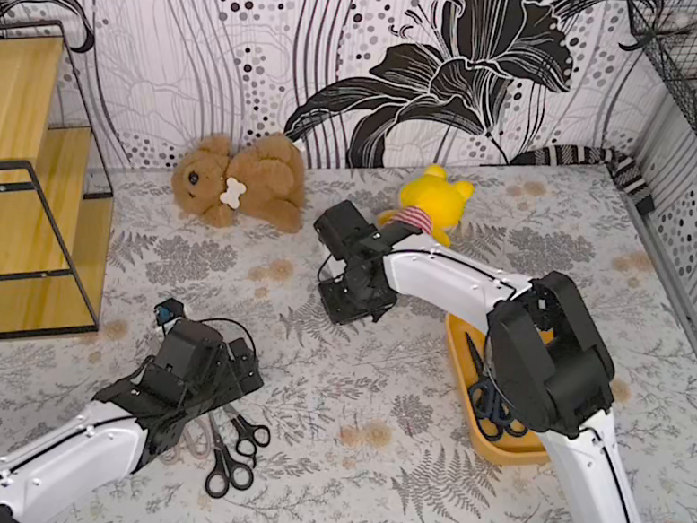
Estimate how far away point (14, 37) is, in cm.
104.2
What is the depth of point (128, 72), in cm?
110.3
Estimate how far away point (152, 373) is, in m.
0.696
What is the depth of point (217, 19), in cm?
103.8
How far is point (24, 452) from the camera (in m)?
0.522
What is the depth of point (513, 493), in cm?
86.1
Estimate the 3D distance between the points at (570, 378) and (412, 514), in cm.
34.8
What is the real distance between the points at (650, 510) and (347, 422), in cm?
40.0
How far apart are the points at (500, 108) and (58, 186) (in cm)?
76.5
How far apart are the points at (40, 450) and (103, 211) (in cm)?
69.1
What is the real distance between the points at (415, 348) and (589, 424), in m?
0.399
